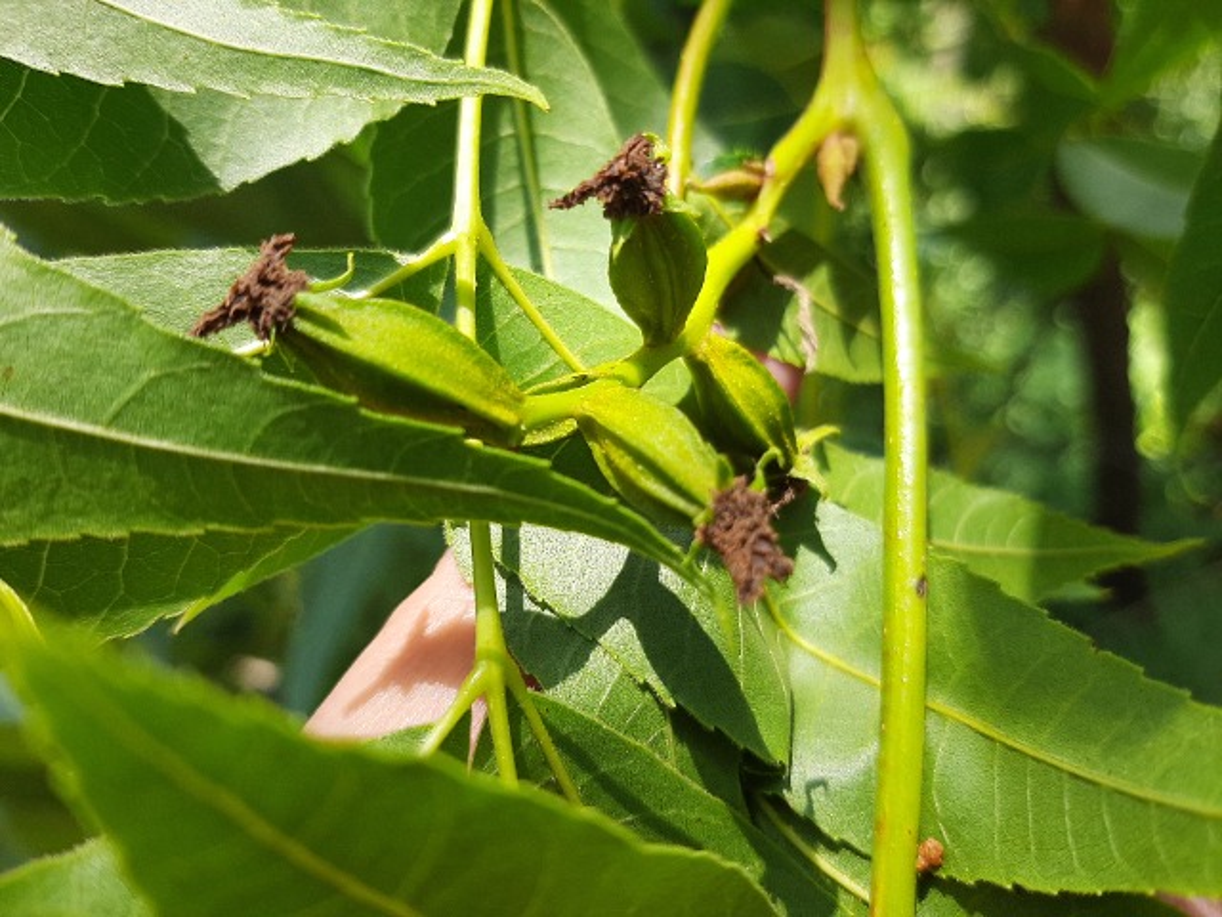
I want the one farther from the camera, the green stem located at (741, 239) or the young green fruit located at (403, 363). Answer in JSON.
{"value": "green stem"}
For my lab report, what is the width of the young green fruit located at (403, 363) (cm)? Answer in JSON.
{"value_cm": 0.8}
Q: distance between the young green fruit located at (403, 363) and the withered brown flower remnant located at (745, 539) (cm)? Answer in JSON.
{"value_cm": 2.7}
